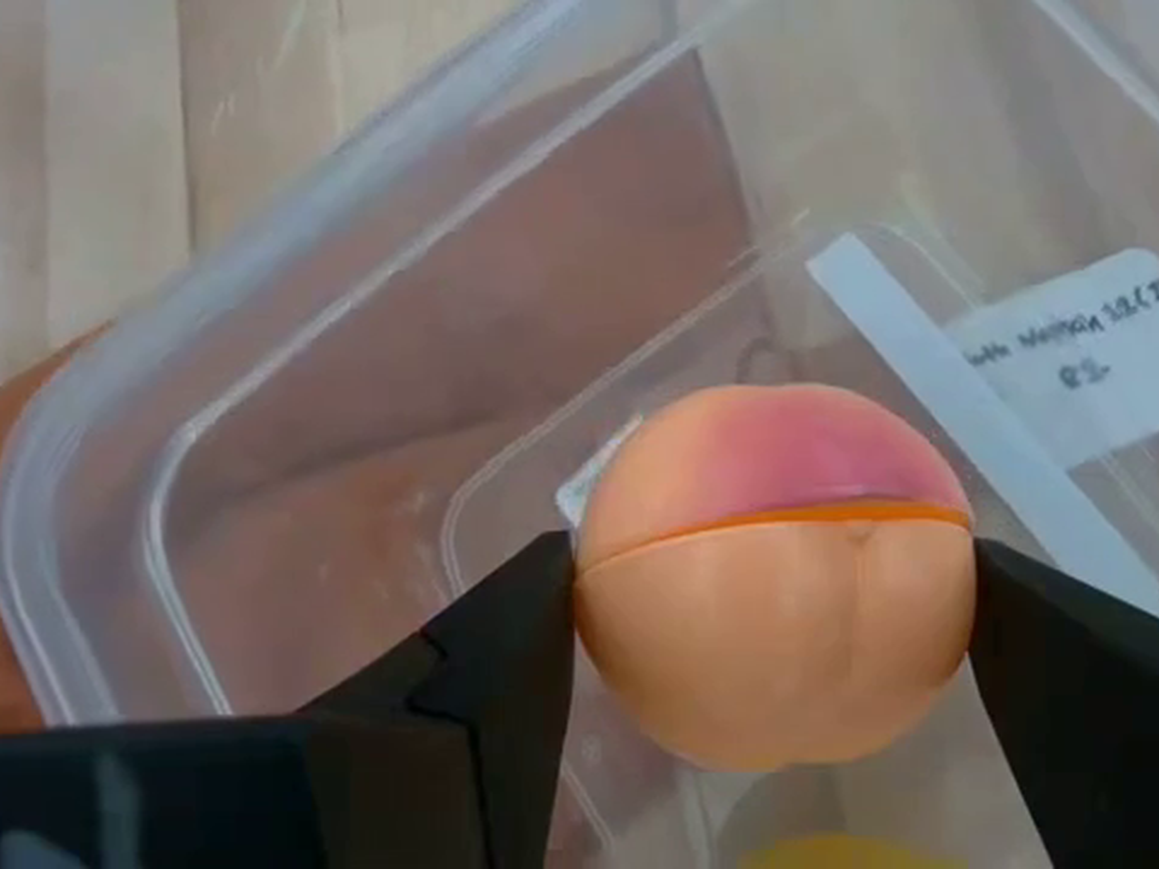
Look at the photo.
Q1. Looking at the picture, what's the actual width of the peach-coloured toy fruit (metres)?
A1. It's about 0.047 metres across.

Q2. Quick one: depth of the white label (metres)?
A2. About 0.153 metres from the camera.

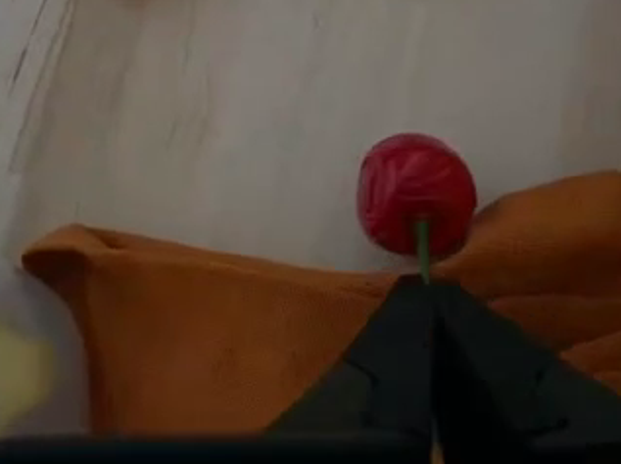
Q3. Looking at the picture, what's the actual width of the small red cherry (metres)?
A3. It's about 0.025 metres across.

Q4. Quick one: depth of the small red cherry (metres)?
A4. About 0.122 metres from the camera.

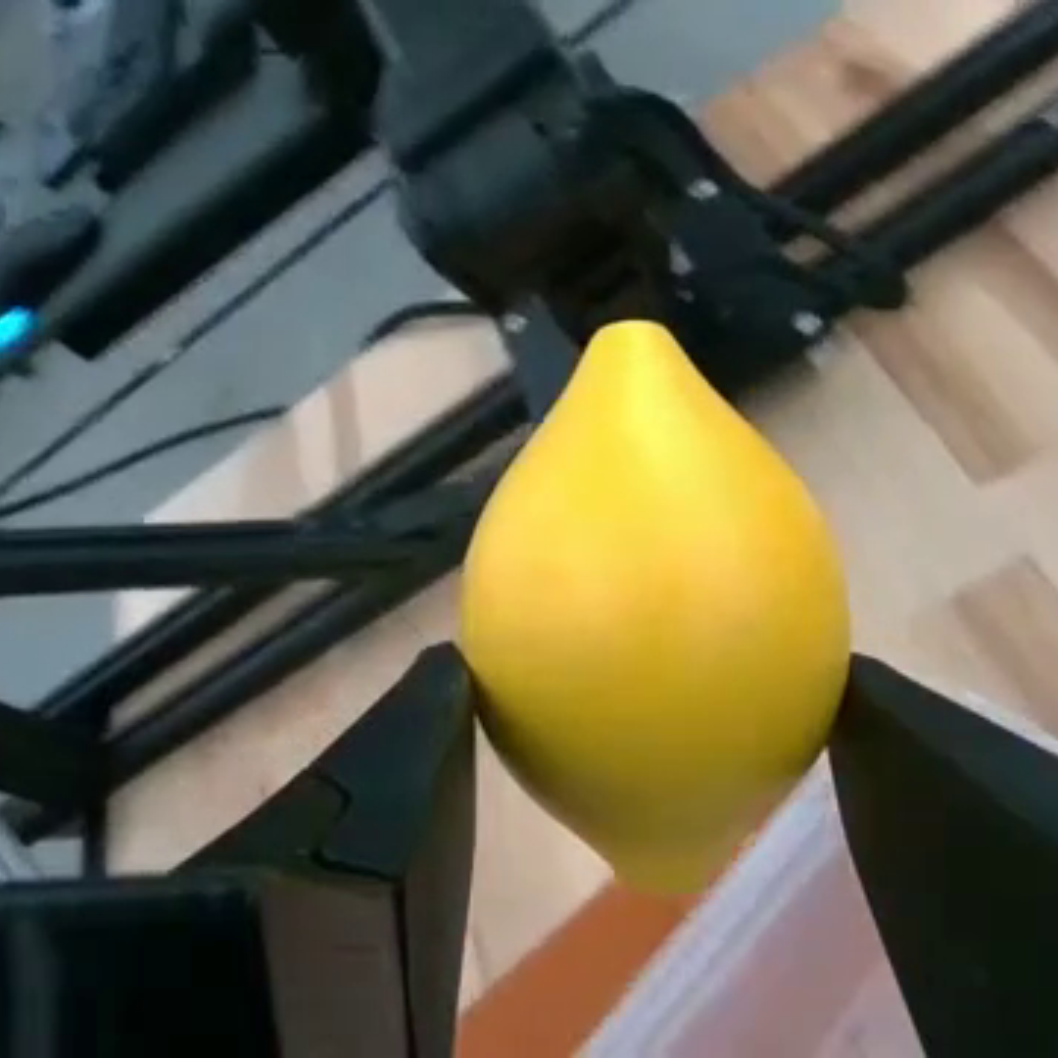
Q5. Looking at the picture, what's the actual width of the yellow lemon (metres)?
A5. It's about 0.044 metres across.

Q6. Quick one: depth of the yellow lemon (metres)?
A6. About 0.090 metres from the camera.

